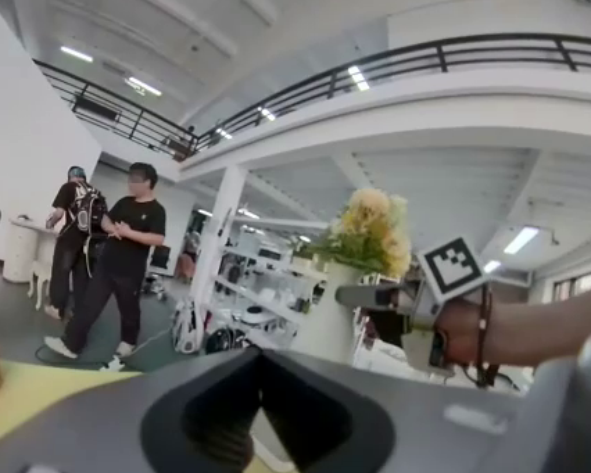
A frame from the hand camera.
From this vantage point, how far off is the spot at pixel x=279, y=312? 187.0 centimeters
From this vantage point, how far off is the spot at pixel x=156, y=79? 475.3 centimeters
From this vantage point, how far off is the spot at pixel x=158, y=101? 540.3 centimeters
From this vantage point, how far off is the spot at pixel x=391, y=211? 31.3 centimeters
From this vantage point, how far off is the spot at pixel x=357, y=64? 229.1 centimeters
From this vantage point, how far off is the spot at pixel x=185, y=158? 436.6 centimeters
